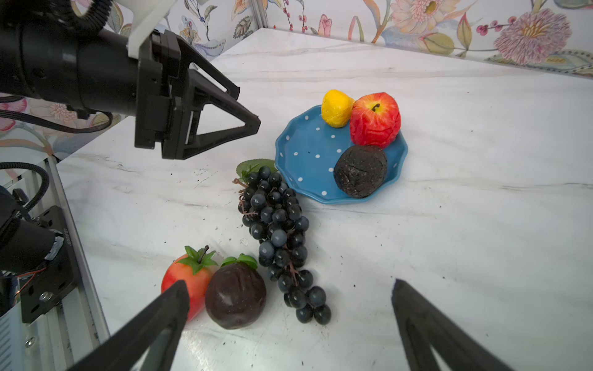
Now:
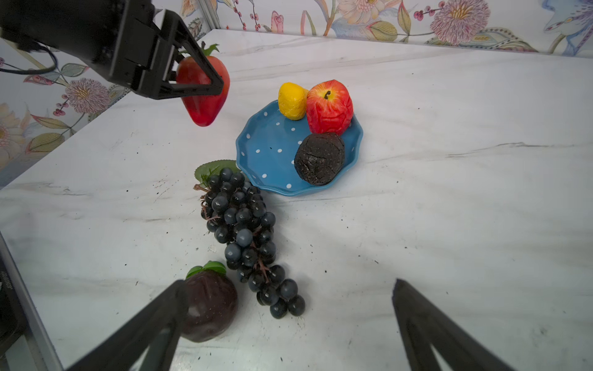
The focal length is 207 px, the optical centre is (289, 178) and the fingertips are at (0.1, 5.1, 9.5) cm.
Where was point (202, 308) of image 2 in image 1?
[235, 298]
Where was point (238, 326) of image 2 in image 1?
[263, 321]
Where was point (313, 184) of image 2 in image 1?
[351, 195]
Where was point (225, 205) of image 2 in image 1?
[263, 203]
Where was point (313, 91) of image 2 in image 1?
[360, 102]
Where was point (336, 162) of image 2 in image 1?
[378, 177]
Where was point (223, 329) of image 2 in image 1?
[250, 322]
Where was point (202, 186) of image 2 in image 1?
[241, 181]
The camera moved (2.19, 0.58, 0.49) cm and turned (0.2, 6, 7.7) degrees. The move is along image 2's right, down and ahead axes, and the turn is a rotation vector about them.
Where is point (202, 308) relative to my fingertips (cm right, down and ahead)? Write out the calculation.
Match in image 1: (235, 298)
Lens distortion: small
Without the rotation = (235, 298) rotated by (-0.2, -6, -7.7) degrees = (228, 310)
Disparity in x = 228 − 202 = 26 px
Pixels from centre = 228 − 289 = -61 px
Depth = (focal length × move right − pixels from centre × move ahead) ÷ disparity = (207 × 2.19 − (-61) × 0.49) ÷ 26 = (453.33 − (-29.89)) ÷ 26 = 483.22 ÷ 26 = 18.6 cm
Right of the camera ≈ -7.8 cm
Down from the camera ≈ 10.9 cm
From the fingertips = (right, down, depth) − fingertips = (-7.8, 10.9, 18.6) − (0.1, 5.1, 9.5) = (-7.9, 5.8, 9.1) cm
Between the fingers? no
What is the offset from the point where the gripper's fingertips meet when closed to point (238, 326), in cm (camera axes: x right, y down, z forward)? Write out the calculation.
Match in image 1: (263, 321)
Lens distortion: small, but non-square pixels can throw off triangulation
Depth by eye ≈ 22.3 cm
Right of the camera ≈ -5.5 cm
Down from the camera ≈ 14.9 cm
From the fingertips = (right, down, depth) − fingertips = (-5.5, 14.9, 22.3) − (0.1, 5.1, 9.5) = (-5.6, 9.8, 12.8) cm
Between the fingers? no
